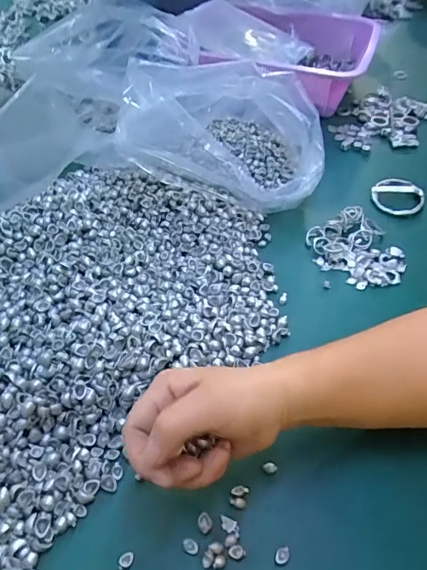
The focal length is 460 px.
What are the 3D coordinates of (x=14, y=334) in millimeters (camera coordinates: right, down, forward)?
(-170, 42, 389)

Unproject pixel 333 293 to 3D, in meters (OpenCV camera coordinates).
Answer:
(0.119, 0.008, 0.459)

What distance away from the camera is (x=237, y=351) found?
1.317 ft

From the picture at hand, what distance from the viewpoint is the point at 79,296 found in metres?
0.420

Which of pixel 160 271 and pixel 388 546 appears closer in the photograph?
pixel 388 546

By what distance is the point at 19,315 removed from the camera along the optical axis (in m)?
0.412

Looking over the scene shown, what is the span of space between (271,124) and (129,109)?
7.54 inches

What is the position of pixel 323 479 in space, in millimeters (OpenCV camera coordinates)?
(80, 141, 338)

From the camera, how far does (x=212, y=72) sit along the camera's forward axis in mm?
491

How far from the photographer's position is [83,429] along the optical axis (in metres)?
0.357

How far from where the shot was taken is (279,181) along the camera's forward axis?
53.3cm

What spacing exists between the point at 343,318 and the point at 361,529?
0.182m

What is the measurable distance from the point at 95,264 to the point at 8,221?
10.3 cm

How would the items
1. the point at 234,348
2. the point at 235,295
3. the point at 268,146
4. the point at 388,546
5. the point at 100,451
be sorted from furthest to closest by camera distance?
the point at 268,146
the point at 235,295
the point at 234,348
the point at 100,451
the point at 388,546

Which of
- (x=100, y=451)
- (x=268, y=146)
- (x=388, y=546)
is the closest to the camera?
(x=388, y=546)

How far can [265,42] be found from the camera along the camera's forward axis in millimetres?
709

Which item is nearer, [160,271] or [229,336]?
[229,336]

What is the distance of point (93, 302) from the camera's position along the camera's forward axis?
412 millimetres

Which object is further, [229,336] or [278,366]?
[229,336]

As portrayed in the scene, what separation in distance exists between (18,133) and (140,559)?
513 mm

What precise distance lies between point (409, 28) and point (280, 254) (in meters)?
0.564

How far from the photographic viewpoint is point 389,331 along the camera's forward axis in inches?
12.63

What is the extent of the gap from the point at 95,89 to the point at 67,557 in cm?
53.3
